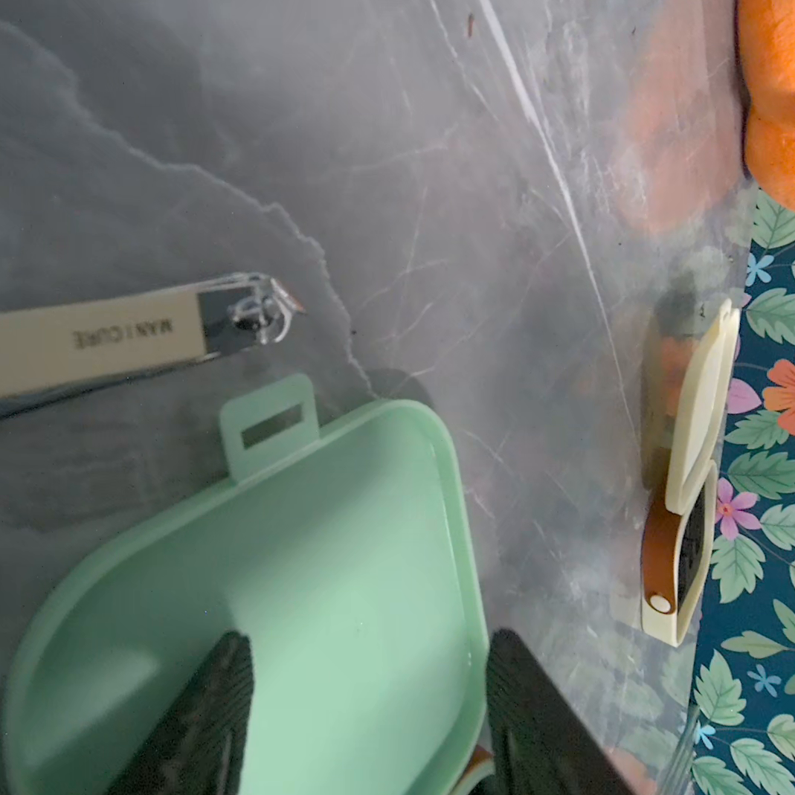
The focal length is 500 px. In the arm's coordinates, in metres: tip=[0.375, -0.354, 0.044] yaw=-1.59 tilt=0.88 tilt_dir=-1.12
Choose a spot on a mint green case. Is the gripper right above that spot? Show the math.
Mint green case: pixel (320, 551)
Going straight down, the gripper lands at: (297, 605)
Offset right in the picture ≈ 0.007 m
Offset up in the picture ≈ 0.010 m
Picture right, in the arm's axes = (cos(yaw), sin(yaw)) = (cos(-1.59), sin(-1.59)) = (-0.019, -1.000)
Picture up, in the arm's axes = (-sin(yaw), cos(yaw)) = (1.000, -0.019)
Move = offset right · picture right + offset up · picture up = 0.007 · (-0.019, -1.000) + 0.010 · (1.000, -0.019) = (0.010, -0.007) m
New position = tip + move = (0.375, -0.354) + (0.010, -0.007) = (0.385, -0.361) m
Length of the move = √(0.010² + (-0.007)²) = 0.012 m
Lined up (within 0.02 m)? 0.012 < 0.02, so yes
